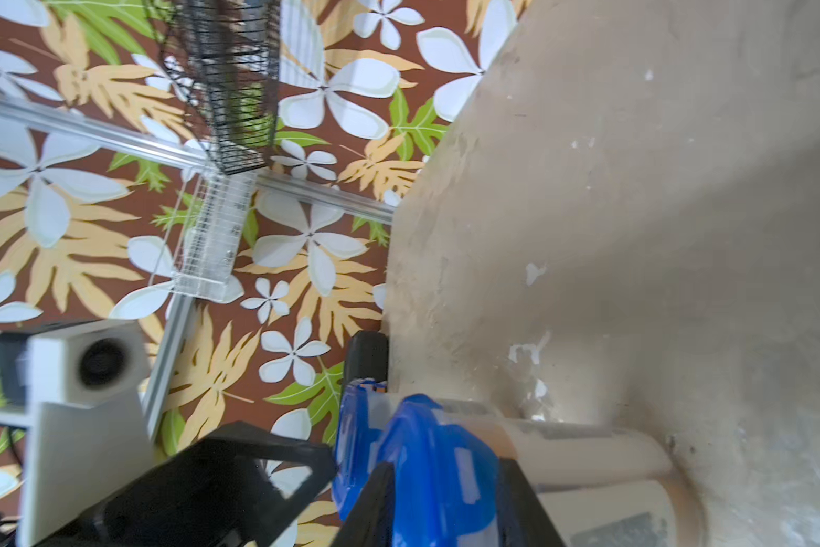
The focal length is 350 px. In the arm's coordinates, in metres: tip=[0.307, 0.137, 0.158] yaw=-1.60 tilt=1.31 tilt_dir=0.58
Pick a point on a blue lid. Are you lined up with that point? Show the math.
Blue lid: at (445, 464)
Where the gripper would land if lowered vertically: (768, 477)
Offset right in the image ≈ -0.029 m
Offset up in the image ≈ 0.004 m
Image right, in the arm's axes = (cos(yaw), sin(yaw)) = (cos(-1.60), sin(-1.60)) = (-0.029, -1.000)
Image up, in the arm's axes = (-sin(yaw), cos(yaw)) = (1.000, -0.029)
Move = offset right × image right + offset up × image up = -0.029 × (-0.029, -1.000) + 0.004 × (1.000, -0.029) = (0.005, 0.029) m
New position = tip + move = (0.307, 0.137) + (0.005, 0.029) = (0.312, 0.166) m
Distance to move = √(0.005² + 0.029²) = 0.029 m
Lined up (within 0.02 m)? 0.029 ≥ 0.02, so no
